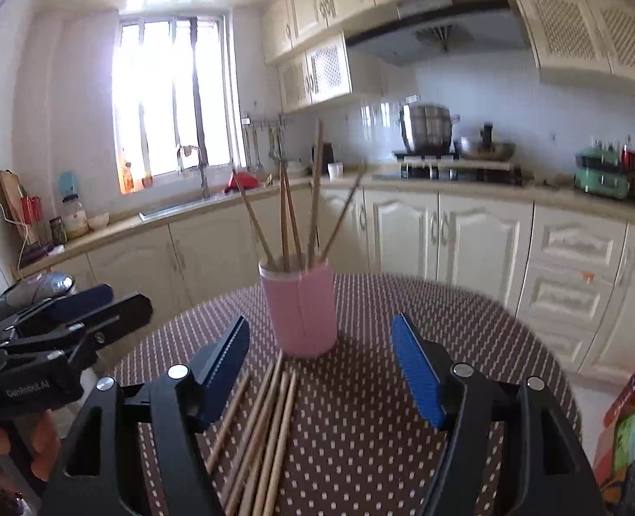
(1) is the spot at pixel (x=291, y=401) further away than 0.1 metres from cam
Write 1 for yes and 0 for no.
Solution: 1
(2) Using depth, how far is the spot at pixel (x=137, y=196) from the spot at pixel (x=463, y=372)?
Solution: The distance is about 1.82 metres.
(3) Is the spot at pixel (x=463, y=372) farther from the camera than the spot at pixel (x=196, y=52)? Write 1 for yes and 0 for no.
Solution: 0
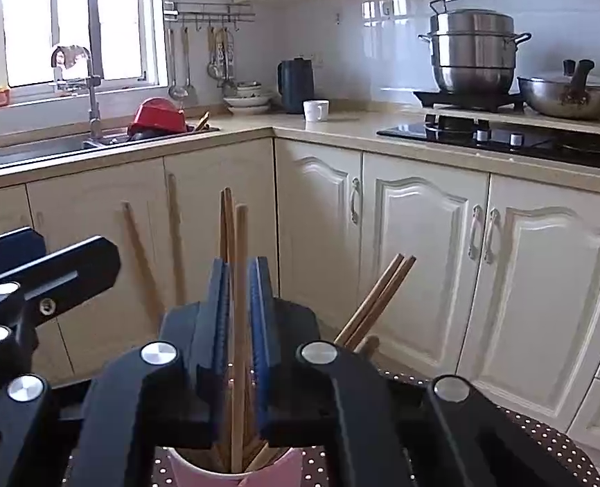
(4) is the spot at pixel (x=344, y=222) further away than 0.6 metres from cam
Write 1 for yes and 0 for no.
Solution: 1
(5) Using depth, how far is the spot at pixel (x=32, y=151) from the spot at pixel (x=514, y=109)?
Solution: The distance is about 1.51 metres.
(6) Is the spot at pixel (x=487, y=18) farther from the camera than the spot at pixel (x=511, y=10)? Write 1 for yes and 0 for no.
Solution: 0
